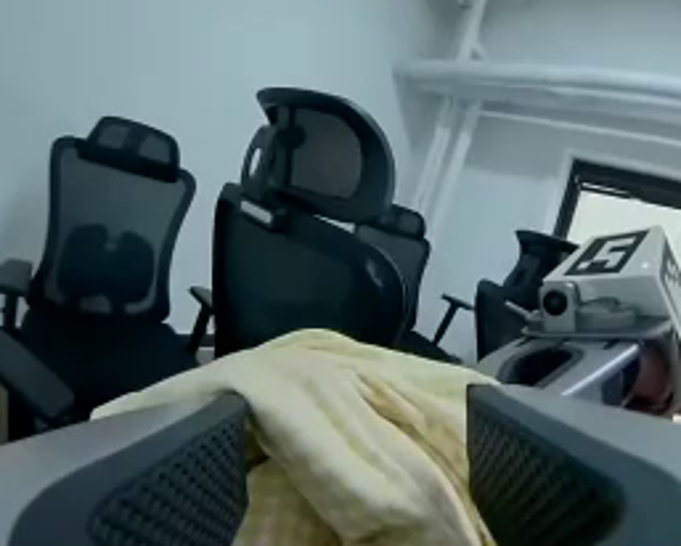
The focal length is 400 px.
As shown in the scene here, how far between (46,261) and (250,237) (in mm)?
899

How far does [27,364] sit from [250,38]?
5.624 ft

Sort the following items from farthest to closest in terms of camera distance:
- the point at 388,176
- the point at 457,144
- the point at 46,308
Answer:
the point at 457,144, the point at 46,308, the point at 388,176

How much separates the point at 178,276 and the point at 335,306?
1603 mm

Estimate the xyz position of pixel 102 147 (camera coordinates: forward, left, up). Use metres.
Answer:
(1.190, 0.806, 0.397)

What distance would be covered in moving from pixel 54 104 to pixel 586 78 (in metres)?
2.487

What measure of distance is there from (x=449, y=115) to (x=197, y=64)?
5.663 ft

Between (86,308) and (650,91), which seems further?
(650,91)

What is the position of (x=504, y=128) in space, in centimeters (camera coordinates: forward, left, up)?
(248.8, -113.0, 96.4)

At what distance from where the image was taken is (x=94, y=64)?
131.3cm

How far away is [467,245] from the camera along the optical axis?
260.0 centimetres

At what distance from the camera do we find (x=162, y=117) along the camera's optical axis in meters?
1.602

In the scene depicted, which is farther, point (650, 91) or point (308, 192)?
point (650, 91)

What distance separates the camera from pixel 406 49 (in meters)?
2.482

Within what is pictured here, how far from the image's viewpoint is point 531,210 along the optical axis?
7.777 feet

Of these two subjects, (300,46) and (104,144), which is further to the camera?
(300,46)

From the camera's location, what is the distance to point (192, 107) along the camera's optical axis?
65.88 inches

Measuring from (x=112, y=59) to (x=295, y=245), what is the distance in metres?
1.409

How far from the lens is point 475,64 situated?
210.4cm

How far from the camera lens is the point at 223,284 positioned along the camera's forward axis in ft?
2.694

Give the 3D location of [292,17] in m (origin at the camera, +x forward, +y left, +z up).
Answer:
(1.827, 0.263, 1.333)

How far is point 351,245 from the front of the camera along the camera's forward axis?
1.696ft

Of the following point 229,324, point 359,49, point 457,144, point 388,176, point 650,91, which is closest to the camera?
point 388,176
